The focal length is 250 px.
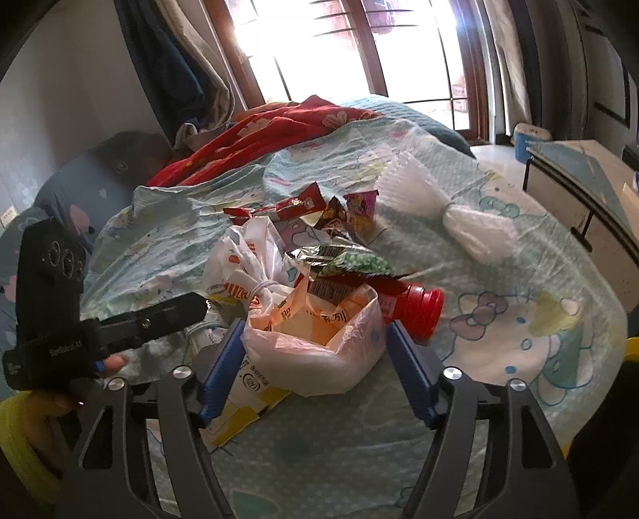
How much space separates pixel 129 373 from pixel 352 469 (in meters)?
0.230

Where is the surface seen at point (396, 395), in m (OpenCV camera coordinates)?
(0.043, 0.072, 0.114)

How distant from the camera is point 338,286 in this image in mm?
128

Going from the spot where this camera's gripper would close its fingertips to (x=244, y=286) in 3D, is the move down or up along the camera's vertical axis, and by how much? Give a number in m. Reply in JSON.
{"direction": "up", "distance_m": 0.021}

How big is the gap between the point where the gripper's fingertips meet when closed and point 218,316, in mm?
79

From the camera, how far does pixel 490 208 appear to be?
0.644ft

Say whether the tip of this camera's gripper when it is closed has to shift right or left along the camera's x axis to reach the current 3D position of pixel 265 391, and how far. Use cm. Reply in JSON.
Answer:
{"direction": "left", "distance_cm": 3.3}

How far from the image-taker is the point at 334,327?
10.9cm

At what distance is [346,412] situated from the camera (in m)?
0.117

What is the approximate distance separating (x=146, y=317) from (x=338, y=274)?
0.111m

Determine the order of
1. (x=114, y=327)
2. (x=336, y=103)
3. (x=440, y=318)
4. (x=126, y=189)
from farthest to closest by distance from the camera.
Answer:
(x=336, y=103), (x=126, y=189), (x=440, y=318), (x=114, y=327)

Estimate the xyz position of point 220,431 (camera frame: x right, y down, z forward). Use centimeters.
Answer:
(-6.1, 10.7, 11.9)

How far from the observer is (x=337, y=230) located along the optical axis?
0.195 m

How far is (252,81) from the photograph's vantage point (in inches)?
48.13

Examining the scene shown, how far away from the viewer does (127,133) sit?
107.5 cm

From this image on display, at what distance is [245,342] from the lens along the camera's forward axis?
9.9cm

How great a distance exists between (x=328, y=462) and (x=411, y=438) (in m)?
0.046

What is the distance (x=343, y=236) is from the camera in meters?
0.188

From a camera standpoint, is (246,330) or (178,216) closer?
(246,330)

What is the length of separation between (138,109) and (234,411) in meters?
1.898

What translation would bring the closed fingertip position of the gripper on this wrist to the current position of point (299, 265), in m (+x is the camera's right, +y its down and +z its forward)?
(-0.012, -0.034, 0.019)

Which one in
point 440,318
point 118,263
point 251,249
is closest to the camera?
point 440,318

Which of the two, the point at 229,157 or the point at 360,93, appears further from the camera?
the point at 360,93

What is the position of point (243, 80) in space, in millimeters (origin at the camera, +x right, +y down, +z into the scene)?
(-482, -1166, 1202)

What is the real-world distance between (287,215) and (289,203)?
0.043ft

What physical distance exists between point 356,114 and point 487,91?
5.614 ft

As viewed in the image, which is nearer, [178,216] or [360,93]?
[178,216]
